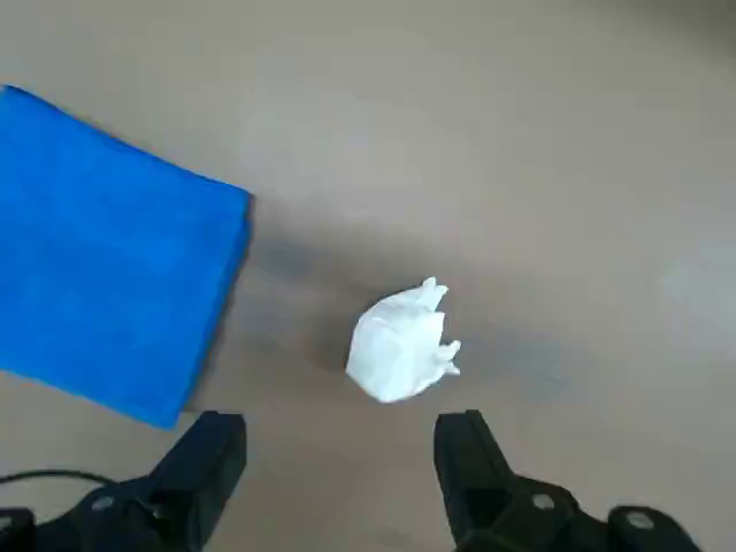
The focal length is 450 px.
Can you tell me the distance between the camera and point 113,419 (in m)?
0.356

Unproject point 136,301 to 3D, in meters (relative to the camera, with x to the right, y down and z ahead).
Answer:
(-0.167, 0.015, 0.314)

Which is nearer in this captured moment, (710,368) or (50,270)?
(50,270)

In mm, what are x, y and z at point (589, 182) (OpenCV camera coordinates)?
(170, -77, 345)

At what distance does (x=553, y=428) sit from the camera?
37.9 cm

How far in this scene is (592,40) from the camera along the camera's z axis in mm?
328

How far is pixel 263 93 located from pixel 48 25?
0.152 m

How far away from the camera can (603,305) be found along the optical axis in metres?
0.363

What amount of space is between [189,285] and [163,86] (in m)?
0.144

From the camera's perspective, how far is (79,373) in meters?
0.315

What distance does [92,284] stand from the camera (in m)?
0.309

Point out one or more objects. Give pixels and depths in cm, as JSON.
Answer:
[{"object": "tissue", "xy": [403, 345], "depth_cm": 32.0}]

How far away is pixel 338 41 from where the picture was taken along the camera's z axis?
1.045ft

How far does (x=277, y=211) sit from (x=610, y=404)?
1.051 ft

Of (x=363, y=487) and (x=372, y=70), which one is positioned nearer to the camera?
(x=372, y=70)

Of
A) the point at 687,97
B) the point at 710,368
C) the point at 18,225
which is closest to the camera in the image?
the point at 18,225

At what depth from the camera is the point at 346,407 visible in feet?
1.199

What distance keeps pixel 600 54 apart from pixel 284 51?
0.234m
